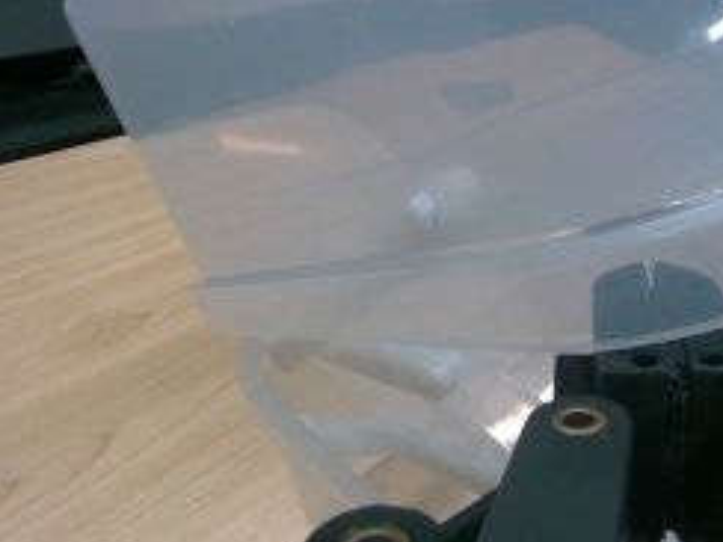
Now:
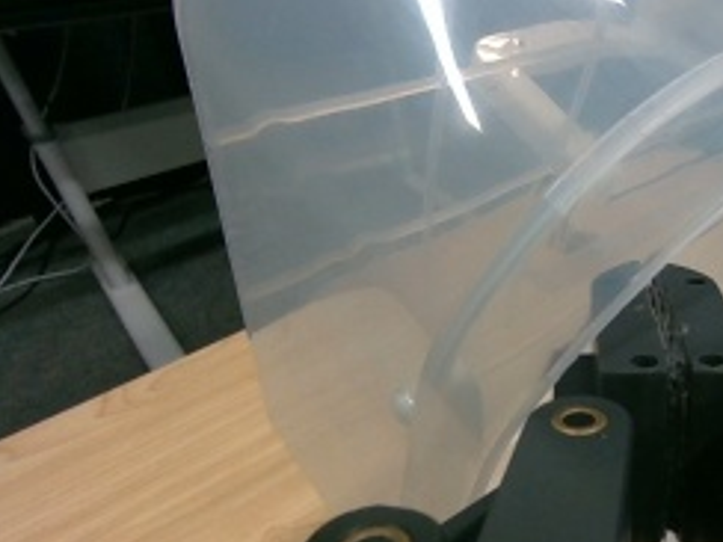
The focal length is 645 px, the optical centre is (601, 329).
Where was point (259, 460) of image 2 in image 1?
[82, 258]
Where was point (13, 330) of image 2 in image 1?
out of view
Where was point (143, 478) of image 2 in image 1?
out of view
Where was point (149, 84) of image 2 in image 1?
out of view
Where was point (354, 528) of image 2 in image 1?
on the gripper
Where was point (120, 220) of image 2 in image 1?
out of view
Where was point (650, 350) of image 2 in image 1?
on the gripper
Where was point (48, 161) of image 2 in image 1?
out of view
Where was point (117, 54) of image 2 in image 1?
out of view
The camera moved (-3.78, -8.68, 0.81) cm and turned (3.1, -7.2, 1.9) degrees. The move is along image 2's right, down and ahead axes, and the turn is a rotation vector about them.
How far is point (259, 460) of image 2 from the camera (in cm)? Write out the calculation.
In image 1: (82, 258)
Lens distortion: small
Corrected for the turn = (82, 258) rotated by (-3.1, 7.2, -1.9) degrees = (204, 312)
Shift in y = 312 − 460 = -148 px
Pixels from centre = 312 − 329 = -17 px
Depth = (focal length × move down − pixels from centre × move ahead) / shift = (645 × (-8.68) − (-17) × 0.81) / (-148) = (-5598.6 − (-13.77)) / (-148) = -5584.83 / (-148) = 37.7 cm
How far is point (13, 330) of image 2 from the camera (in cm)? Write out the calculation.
In image 1: out of view, so can't triangulate
Depth ≈ 140.0 cm
